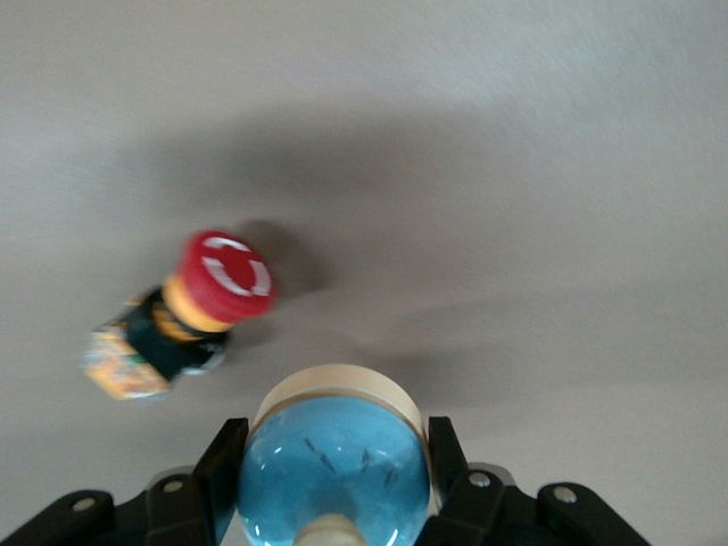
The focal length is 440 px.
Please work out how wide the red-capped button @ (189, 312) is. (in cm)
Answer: Somewhere near 3.9cm.
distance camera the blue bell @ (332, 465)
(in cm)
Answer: Its depth is about 11.4cm.
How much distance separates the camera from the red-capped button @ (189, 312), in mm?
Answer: Close to 162mm.
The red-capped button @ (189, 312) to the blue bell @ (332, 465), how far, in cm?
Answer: 8.3cm or so.
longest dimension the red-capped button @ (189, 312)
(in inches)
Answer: 3.4in end to end.
